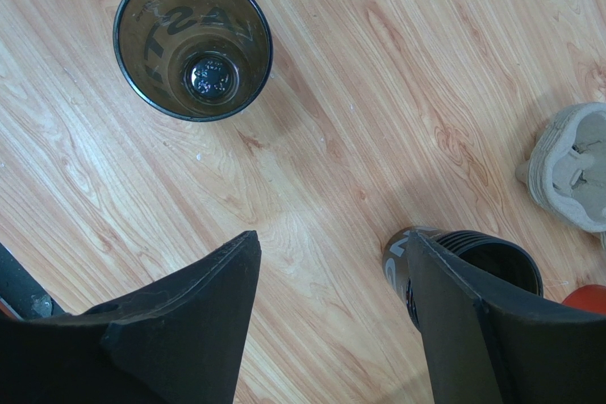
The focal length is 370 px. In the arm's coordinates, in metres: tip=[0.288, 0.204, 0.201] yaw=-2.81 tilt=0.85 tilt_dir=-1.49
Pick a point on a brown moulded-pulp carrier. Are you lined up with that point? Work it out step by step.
Brown moulded-pulp carrier: at (586, 165)
Spot straight below the gripper: (281, 203)
Error right in the picture ~ 0.306 m
Error up in the picture ~ 0.033 m
Picture right, in the arm's axes = (cos(yaw), sin(yaw)) = (cos(-2.81), sin(-2.81)) = (-0.946, -0.326)
Picture up, in the arm's axes = (-sin(yaw), cos(yaw)) = (0.326, -0.946)
Move = error right * picture right + error up * picture up = 0.306 * (-0.946, -0.326) + 0.033 * (0.326, -0.946) = (-0.279, -0.131) m
New position = tip + move = (0.288, 0.204) + (-0.279, -0.131) = (0.009, 0.073) m
Distance to move = sqrt((-0.279)**2 + (-0.131)**2) = 0.308 m
Lined up (within 0.02 m)? 0.308 >= 0.02, so no
